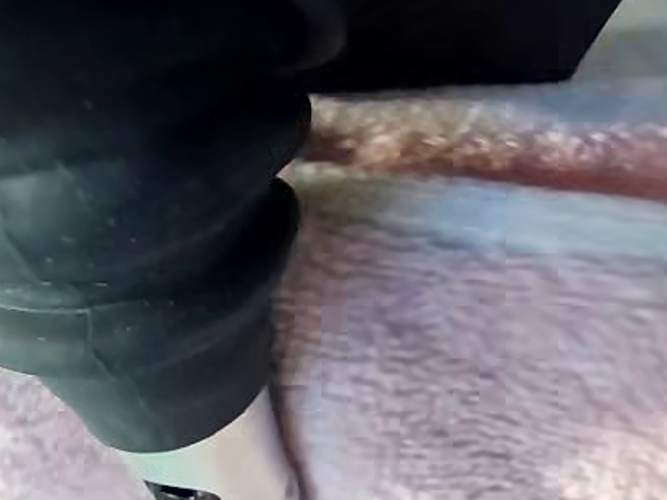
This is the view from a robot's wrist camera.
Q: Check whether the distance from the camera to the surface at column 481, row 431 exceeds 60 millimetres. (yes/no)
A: yes
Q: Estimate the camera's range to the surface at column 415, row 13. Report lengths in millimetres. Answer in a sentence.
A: The depth of the surface at column 415, row 13 is 68 millimetres.
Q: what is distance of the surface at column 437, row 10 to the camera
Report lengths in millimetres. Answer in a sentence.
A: From where the picture was taken, the surface at column 437, row 10 is about 68 millimetres away.
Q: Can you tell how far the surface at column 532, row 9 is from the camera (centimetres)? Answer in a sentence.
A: The surface at column 532, row 9 lies at roughly 7.0 centimetres from the camera.
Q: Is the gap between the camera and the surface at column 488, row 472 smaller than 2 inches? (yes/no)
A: no
